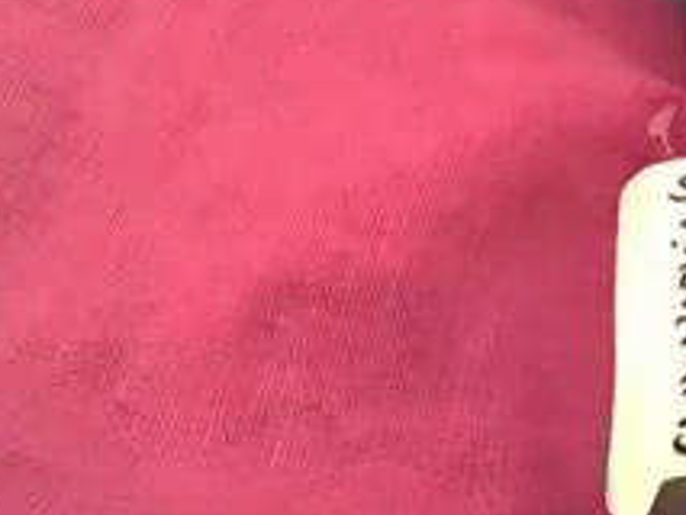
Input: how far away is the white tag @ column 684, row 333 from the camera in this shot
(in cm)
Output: Maybe 11.1 cm.
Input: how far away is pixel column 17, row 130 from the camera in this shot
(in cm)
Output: Maybe 14.2 cm.
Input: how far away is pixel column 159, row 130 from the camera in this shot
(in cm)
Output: Maybe 14.4 cm.
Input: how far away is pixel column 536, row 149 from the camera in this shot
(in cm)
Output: Maybe 14.5 cm.
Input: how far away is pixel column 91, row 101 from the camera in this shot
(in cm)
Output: Maybe 14.5 cm.
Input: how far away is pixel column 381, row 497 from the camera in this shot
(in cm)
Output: Maybe 11.7 cm.
